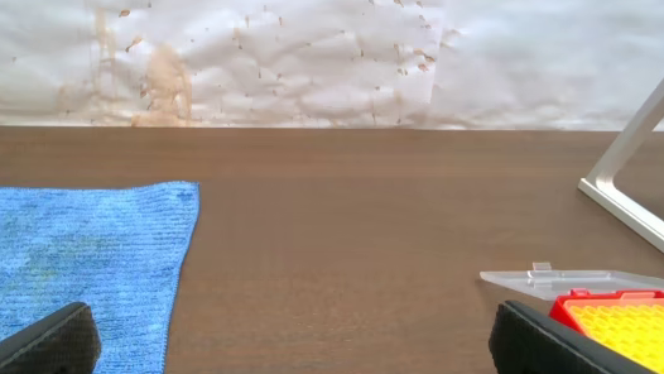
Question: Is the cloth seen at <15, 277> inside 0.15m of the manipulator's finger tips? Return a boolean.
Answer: false

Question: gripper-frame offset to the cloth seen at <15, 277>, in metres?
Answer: 0.231m to the left, 0.147m down, 0.174m forward

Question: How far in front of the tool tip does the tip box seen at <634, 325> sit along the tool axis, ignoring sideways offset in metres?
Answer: approximately 0.127m

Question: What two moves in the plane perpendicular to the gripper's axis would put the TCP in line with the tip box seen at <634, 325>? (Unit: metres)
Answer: 0.209m to the right, 0.121m down

